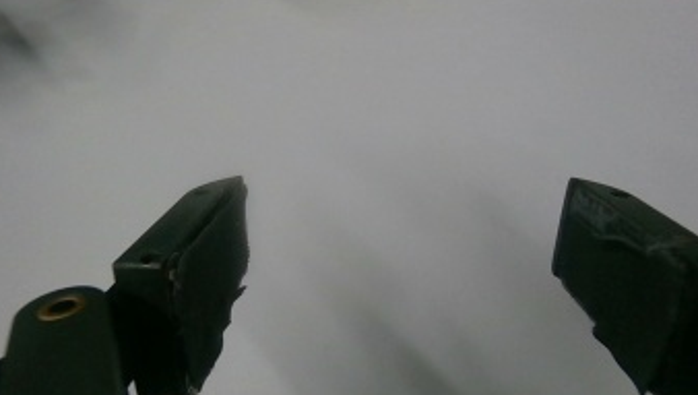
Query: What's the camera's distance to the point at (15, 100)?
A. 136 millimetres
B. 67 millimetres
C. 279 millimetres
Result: C
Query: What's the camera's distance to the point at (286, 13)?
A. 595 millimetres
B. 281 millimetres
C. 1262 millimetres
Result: B
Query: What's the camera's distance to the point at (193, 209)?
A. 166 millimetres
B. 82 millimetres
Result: B
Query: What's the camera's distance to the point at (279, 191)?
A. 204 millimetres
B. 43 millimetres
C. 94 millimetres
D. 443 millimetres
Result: A
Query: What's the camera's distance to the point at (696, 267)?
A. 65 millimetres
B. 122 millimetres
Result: A
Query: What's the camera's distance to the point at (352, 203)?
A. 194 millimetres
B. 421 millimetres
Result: A
